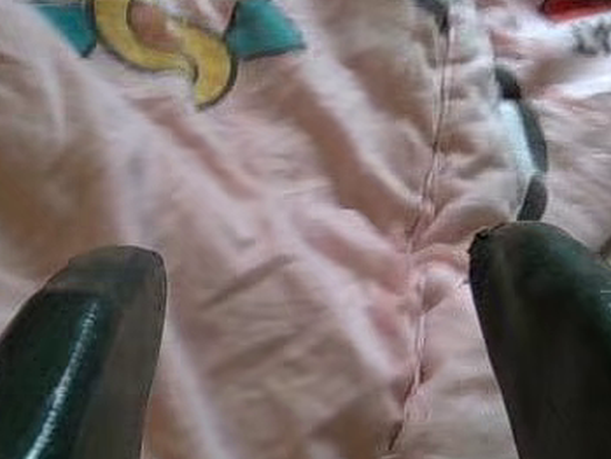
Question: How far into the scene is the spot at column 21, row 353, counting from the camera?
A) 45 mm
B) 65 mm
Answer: B

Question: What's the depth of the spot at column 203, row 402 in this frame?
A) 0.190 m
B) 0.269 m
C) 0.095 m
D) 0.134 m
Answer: A

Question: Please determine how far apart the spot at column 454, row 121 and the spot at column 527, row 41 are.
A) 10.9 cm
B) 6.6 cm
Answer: A

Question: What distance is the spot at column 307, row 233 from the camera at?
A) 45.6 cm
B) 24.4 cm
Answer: B

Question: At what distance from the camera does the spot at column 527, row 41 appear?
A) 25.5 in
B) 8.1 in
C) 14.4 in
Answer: C

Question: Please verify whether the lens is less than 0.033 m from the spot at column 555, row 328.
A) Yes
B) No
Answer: B

